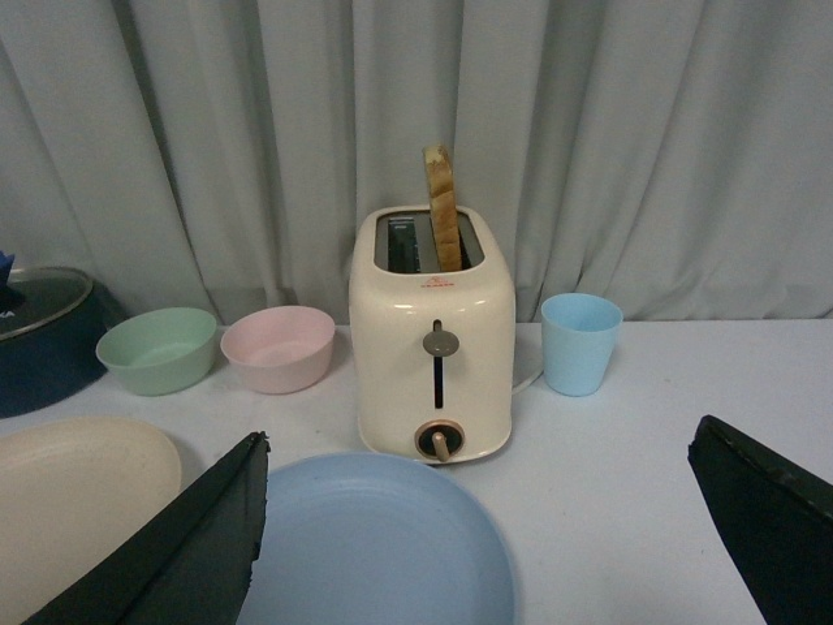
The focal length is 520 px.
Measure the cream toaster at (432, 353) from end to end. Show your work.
Actual size: about 19.6 cm
Endpoints: (432, 235), (432, 462)
Size in the image = 462 - 235 = 227 px
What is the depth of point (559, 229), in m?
0.549
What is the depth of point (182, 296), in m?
0.606
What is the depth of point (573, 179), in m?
0.514
